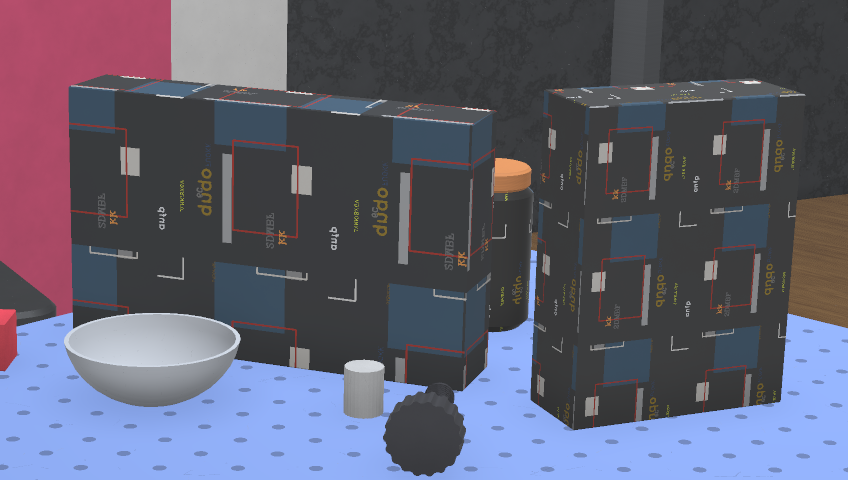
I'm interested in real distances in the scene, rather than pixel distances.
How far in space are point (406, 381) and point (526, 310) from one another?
163 millimetres

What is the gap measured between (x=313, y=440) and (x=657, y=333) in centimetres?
23.4

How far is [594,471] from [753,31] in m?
3.566

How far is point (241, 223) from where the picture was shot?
4.341ft

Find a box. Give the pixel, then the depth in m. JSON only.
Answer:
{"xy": [288, 221], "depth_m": 1.311}

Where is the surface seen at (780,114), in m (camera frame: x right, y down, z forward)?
(0.231, -0.081, 1.237)

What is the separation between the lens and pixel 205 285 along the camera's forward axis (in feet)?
4.409

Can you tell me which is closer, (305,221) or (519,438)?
(519,438)

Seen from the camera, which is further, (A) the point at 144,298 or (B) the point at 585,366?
(A) the point at 144,298

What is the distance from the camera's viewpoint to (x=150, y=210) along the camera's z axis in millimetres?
1344

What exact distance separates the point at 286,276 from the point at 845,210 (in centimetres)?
358.0

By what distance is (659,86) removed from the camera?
125.3 cm

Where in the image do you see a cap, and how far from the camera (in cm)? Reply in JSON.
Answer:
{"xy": [363, 389], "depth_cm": 123.7}

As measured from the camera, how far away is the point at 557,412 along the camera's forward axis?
1.250 metres

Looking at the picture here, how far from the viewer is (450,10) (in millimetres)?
4163

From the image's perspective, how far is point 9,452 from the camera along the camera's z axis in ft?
3.831

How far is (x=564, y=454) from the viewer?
1191mm

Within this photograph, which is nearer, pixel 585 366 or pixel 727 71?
pixel 585 366

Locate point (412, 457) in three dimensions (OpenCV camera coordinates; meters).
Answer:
(-0.007, 0.131, 1.147)
